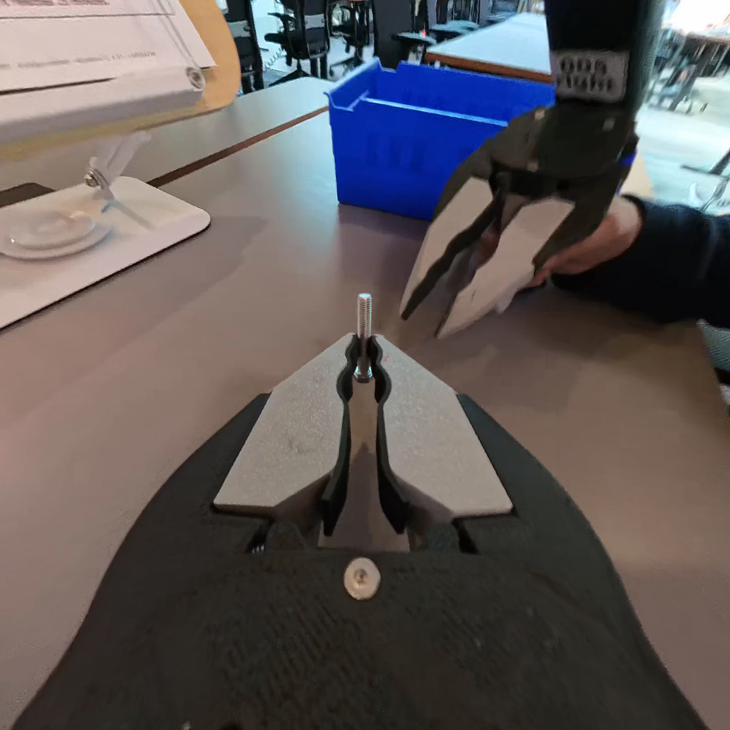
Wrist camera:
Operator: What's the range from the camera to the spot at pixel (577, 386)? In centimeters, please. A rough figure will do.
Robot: 23
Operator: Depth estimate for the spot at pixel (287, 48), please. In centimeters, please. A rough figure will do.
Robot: 295
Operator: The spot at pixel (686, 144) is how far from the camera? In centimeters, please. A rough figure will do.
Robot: 333
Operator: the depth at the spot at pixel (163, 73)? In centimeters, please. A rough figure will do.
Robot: 20
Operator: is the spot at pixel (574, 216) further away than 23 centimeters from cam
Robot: No.
